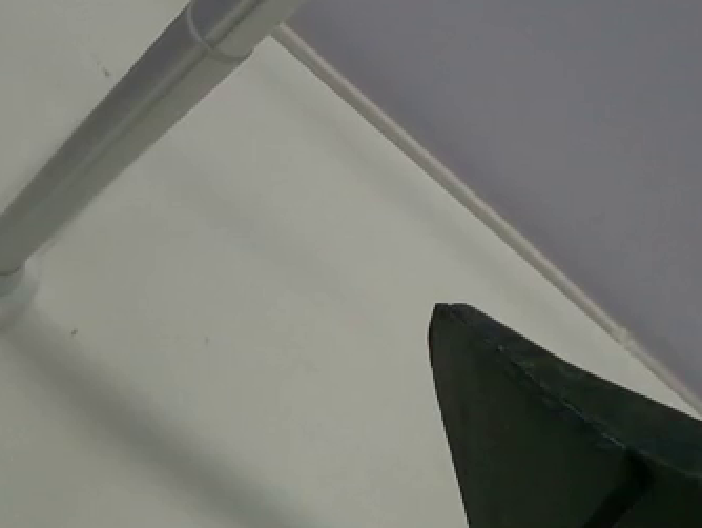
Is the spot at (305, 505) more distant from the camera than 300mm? Yes
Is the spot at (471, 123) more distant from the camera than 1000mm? No
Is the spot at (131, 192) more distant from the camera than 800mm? No
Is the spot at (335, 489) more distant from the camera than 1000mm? No
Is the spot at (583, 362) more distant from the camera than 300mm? Yes
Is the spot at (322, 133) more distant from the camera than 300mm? Yes
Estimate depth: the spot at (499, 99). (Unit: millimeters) About 631mm
